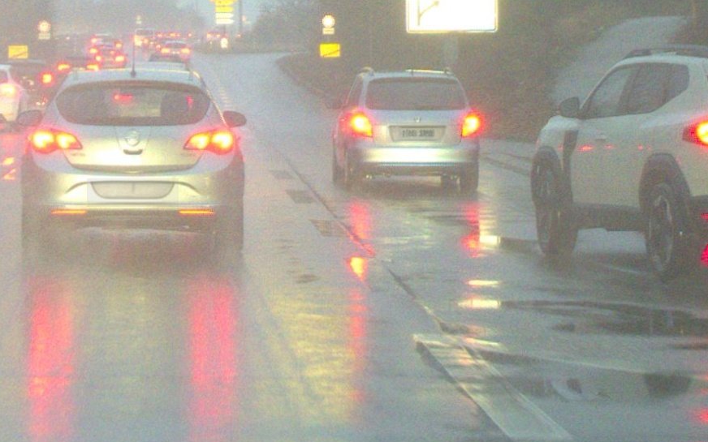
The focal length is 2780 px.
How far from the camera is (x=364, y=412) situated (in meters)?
73.2

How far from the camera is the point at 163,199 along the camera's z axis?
2105 cm

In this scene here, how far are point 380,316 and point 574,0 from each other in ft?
31.7

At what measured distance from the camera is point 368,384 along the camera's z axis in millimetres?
73310

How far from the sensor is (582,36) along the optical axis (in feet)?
240

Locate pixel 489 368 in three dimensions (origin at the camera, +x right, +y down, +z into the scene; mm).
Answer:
(3530, 3831, 73273)

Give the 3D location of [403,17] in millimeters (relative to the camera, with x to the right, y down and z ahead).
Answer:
(1296, -5309, 73049)

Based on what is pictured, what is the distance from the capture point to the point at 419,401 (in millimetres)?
73149

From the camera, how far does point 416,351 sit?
73.2 meters

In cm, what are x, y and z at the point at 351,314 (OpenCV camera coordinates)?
(-9, 243, 7337)

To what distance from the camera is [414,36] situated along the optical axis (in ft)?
240

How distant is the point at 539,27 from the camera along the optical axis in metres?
73.1

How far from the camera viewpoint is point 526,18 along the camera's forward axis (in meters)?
73.1

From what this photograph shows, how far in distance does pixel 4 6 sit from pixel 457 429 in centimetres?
1619
